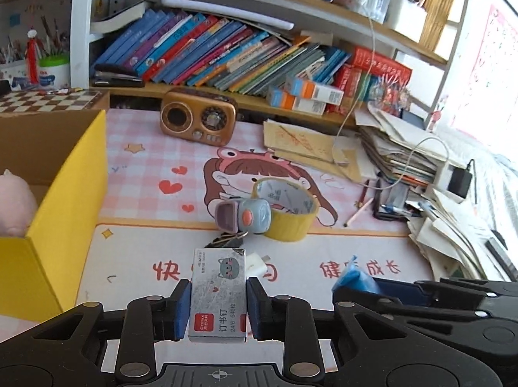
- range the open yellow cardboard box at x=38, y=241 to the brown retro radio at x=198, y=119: 38.1 cm
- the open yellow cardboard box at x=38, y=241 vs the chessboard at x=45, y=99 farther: The chessboard
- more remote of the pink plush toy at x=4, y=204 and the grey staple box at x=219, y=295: The pink plush toy
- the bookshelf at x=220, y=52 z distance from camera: 60.8 cm
